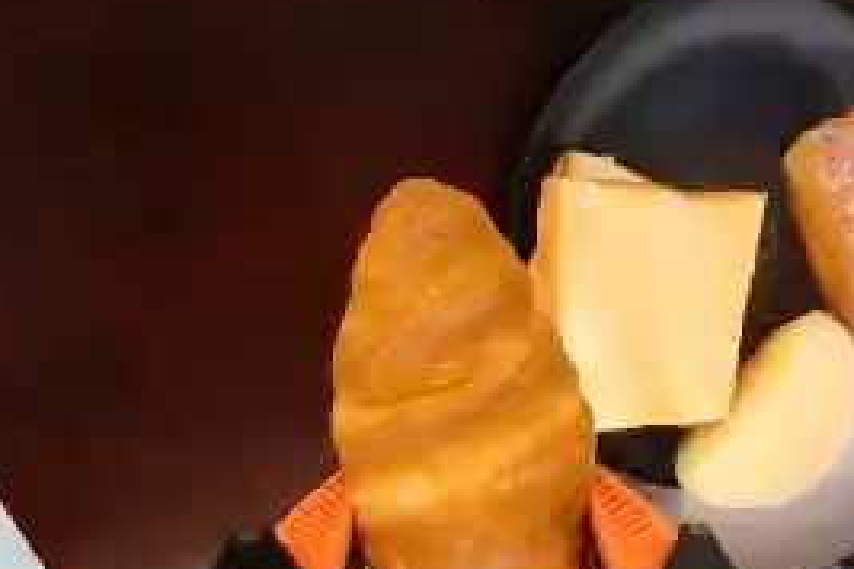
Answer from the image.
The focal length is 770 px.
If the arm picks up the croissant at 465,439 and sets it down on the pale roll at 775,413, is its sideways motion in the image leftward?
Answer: no
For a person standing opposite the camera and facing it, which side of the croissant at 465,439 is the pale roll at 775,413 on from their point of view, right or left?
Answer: left
